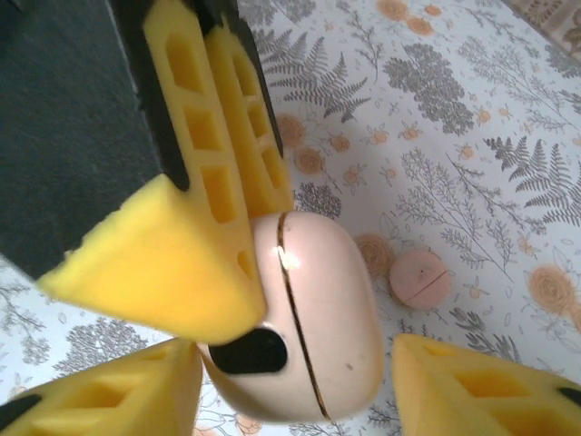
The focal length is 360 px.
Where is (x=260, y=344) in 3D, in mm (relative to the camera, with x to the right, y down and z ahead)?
(-7, 27, 76)

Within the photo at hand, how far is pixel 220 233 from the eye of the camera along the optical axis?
62 mm

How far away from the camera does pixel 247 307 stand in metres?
0.07

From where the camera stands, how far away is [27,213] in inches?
2.31

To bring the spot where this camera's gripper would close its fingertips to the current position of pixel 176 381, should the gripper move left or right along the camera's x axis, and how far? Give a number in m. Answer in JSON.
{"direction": "left", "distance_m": 0.027}

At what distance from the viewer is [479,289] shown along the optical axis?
1.032ft

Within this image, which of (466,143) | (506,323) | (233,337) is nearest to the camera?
(233,337)

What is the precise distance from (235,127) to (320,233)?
3.2 cm

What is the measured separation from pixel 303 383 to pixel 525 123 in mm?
438

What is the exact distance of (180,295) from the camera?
6.1 cm

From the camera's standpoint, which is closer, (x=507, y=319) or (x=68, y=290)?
(x=68, y=290)

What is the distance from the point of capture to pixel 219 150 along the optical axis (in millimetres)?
70

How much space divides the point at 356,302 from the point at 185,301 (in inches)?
1.34

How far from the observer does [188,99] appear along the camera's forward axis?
2.42 inches

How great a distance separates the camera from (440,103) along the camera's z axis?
1.289 ft

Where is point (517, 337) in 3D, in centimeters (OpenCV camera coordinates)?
(19.4, 10.3, 30.2)

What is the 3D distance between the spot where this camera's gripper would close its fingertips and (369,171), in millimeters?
276

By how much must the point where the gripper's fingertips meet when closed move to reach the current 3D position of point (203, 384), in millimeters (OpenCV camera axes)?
(-67, 87, 165)

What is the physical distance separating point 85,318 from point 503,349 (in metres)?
0.34

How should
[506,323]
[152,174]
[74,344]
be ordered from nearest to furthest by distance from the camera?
1. [152,174]
2. [74,344]
3. [506,323]

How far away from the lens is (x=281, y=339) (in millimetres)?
75

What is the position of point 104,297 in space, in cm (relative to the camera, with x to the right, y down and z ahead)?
(-3.3, 1.4, 6.1)

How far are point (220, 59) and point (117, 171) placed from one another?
0.04 m

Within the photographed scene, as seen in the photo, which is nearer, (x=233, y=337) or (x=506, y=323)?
(x=233, y=337)

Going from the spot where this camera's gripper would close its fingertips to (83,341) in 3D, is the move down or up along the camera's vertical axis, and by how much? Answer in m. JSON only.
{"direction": "down", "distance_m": 0.055}

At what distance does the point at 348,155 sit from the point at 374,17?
0.681ft

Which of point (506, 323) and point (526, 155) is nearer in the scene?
point (506, 323)
